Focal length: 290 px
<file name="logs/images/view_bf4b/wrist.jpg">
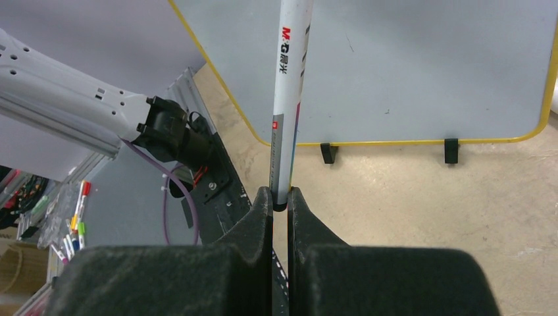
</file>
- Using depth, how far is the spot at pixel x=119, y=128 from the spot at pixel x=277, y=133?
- ~15.0 in
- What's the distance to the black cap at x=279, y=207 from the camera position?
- ~4.4 in
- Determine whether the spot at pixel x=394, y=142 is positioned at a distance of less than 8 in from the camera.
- No
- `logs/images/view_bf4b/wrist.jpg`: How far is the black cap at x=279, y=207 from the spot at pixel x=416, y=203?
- ~10.6 in
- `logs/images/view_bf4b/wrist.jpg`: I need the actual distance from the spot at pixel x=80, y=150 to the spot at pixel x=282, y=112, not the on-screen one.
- ~40.9 in
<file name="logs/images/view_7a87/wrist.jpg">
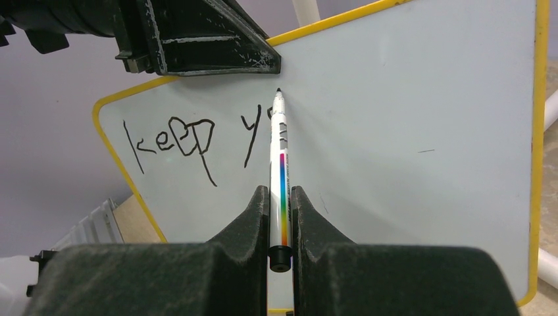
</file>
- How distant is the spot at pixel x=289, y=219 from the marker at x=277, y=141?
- ~2.2 in
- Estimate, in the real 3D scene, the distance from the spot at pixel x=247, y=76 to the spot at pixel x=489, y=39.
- ~6.2 in
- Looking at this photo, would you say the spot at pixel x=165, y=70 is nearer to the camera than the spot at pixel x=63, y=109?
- Yes
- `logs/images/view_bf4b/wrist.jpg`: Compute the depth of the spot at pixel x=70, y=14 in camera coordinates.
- ~21.8 in
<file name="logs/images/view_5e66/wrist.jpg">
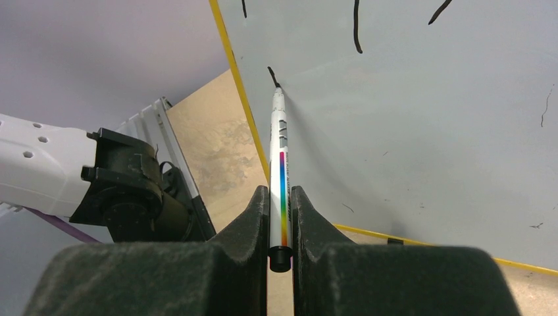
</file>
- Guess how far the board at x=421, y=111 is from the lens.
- ~7.1 in
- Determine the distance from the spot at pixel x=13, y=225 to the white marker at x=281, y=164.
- ~24.6 in
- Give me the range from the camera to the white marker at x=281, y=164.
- ~6.1 in
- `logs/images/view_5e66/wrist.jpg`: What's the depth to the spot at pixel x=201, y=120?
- ~19.5 in
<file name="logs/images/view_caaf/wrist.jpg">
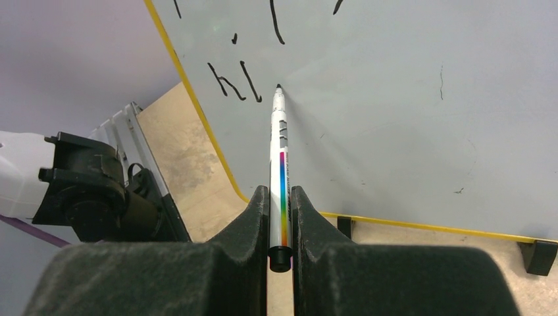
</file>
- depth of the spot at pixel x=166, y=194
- ~16.3 in
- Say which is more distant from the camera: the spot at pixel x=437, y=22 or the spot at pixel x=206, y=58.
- The spot at pixel x=206, y=58
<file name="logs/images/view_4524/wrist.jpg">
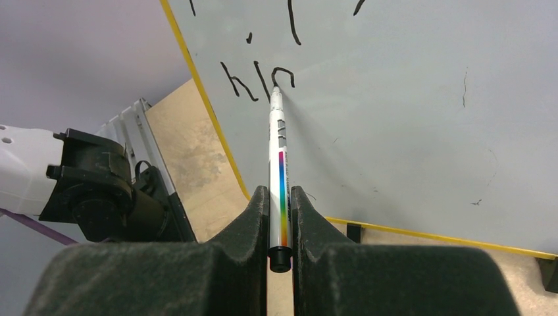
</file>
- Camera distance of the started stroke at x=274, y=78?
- ~8.3 in
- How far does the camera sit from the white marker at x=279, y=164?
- ~6.0 in
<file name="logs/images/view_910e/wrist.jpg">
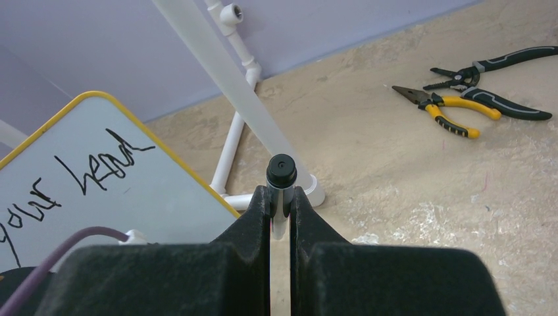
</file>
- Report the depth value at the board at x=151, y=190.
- ~13.8 in
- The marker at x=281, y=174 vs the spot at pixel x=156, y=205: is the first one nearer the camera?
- Yes
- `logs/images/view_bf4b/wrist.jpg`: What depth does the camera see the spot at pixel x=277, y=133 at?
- ~4.6 in
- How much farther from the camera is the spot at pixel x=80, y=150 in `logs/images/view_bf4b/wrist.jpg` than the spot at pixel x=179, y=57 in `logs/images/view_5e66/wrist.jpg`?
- 15.2 in
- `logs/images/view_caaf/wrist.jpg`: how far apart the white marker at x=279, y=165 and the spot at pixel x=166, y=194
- ~12.3 in
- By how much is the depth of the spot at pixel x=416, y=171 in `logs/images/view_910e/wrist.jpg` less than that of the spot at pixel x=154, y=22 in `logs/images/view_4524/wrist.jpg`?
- 4.1 in
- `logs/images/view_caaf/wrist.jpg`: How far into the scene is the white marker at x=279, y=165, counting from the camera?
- ~6.0 in
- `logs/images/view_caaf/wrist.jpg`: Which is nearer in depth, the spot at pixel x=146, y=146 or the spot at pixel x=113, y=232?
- The spot at pixel x=113, y=232
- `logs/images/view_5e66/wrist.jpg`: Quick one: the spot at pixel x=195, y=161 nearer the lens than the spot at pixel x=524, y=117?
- No
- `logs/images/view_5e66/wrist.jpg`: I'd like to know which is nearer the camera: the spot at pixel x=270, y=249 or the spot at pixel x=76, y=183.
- The spot at pixel x=270, y=249
